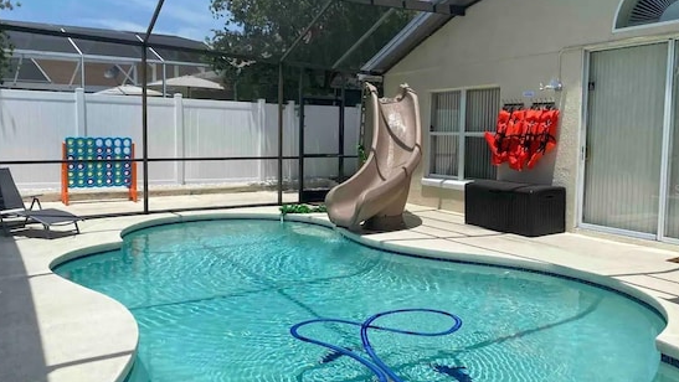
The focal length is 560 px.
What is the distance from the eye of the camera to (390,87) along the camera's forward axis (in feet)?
38.1

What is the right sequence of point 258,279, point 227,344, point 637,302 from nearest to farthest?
point 227,344 < point 637,302 < point 258,279

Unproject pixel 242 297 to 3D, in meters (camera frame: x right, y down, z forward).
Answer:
(-0.96, 1.05, 5.53)

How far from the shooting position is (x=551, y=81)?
8.02 metres

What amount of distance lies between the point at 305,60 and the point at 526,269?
643 centimetres

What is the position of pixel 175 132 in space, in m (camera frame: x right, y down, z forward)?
(-3.70, -1.33, 12.67)

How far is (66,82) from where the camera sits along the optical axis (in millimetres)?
21175

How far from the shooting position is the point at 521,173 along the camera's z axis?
28.3ft

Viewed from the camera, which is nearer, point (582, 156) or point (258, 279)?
point (258, 279)

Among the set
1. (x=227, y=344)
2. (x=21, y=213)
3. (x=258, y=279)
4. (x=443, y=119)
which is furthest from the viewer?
(x=443, y=119)

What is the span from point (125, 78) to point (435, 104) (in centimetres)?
1364

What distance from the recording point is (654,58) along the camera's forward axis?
22.7 ft

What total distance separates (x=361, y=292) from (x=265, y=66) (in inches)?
345

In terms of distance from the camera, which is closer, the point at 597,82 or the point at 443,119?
the point at 597,82

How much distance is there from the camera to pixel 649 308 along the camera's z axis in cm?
493

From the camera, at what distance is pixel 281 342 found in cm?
434

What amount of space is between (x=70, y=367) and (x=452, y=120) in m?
8.20

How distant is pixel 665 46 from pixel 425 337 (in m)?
4.96

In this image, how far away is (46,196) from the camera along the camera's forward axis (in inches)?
424

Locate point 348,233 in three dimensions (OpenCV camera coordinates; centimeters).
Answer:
(13, 63, 826)

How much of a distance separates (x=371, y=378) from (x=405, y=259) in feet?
11.3

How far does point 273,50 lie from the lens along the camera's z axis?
423 inches

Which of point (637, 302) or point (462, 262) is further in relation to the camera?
point (462, 262)
